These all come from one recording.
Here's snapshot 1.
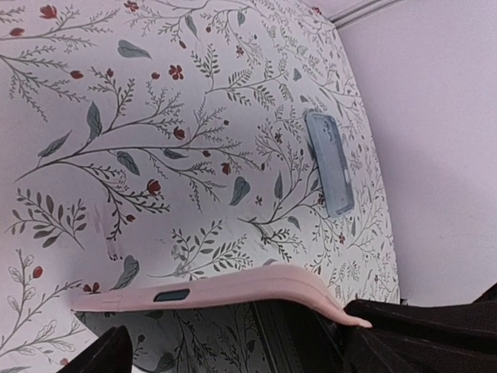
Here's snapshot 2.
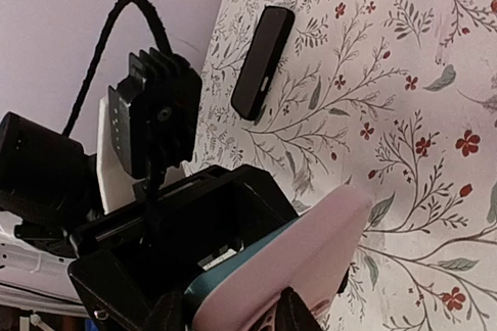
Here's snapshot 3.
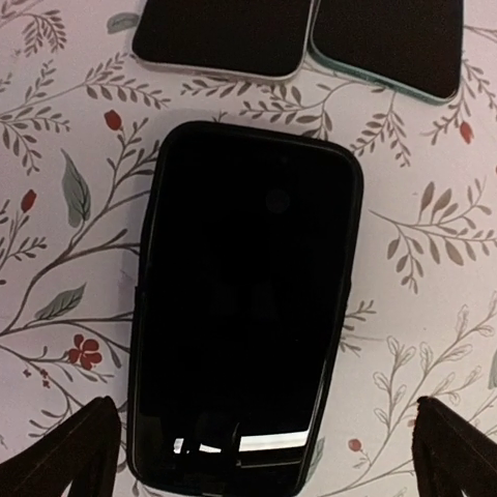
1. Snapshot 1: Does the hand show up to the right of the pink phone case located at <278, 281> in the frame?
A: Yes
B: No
B
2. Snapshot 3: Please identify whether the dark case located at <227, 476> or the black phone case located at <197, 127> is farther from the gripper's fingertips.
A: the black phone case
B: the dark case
A
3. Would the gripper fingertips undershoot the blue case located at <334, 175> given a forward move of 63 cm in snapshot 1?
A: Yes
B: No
B
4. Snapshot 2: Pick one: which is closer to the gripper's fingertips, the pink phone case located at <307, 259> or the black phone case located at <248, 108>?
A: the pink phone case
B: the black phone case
A
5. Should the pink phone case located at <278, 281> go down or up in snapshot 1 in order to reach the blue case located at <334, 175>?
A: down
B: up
B
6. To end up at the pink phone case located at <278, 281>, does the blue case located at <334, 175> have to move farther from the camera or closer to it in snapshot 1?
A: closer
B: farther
A
